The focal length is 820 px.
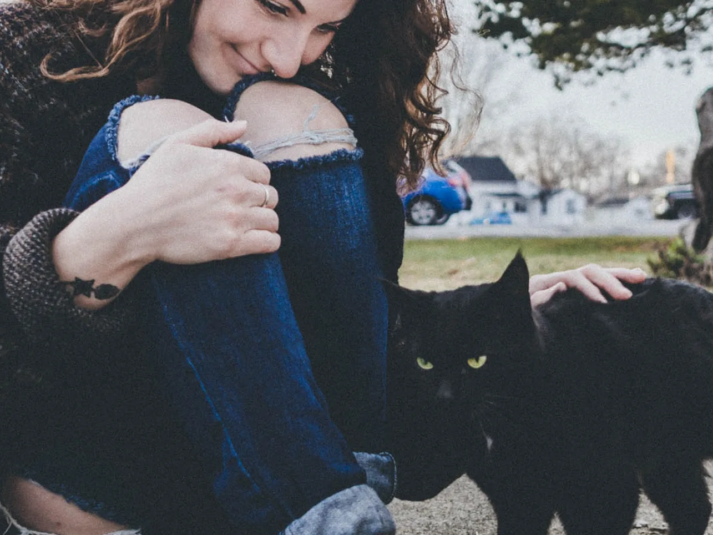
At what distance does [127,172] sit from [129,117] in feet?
0.32

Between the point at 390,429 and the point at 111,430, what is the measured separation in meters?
0.54

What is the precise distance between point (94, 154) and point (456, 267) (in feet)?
22.4

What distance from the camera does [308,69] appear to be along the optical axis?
1510 millimetres

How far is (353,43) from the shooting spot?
1.66 metres

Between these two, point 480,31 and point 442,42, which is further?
point 480,31

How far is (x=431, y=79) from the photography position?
179 centimetres

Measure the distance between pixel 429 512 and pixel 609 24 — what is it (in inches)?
433

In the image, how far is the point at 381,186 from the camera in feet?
5.05

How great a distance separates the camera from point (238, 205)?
103cm

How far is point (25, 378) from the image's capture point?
104 centimetres

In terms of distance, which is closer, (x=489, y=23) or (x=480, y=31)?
(x=480, y=31)

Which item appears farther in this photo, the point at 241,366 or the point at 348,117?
the point at 348,117

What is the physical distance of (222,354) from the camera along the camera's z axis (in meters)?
1.02

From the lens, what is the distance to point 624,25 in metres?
11.9

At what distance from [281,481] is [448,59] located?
113 centimetres

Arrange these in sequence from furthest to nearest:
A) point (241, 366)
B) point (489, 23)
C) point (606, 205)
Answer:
point (606, 205)
point (489, 23)
point (241, 366)

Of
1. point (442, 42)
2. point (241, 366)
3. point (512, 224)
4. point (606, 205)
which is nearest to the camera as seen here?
point (241, 366)

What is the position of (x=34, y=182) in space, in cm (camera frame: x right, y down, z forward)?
(-48, -13, 121)

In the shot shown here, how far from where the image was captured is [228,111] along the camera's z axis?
1.25 metres

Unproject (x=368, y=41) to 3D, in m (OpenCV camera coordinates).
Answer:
(0.02, -0.45, 1.65)

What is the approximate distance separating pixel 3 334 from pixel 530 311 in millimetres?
1095

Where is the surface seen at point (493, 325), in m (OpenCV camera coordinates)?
(0.30, 0.13, 1.82)
